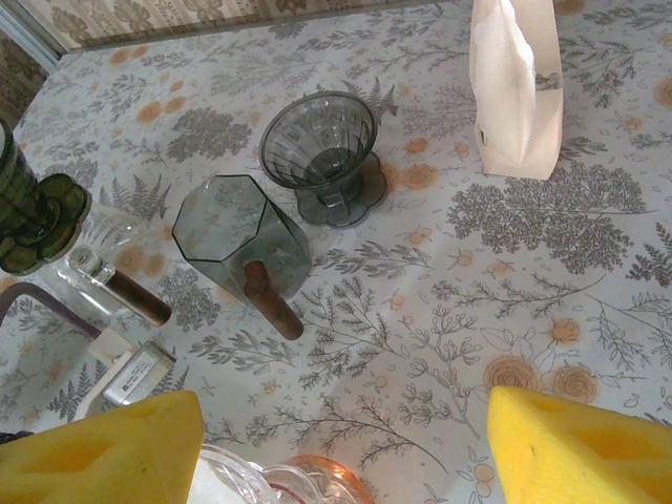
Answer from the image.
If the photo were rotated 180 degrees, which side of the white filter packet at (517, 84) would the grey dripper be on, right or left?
right
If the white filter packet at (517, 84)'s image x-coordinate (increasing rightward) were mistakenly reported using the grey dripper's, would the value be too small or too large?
too small
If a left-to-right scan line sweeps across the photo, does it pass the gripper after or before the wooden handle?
after
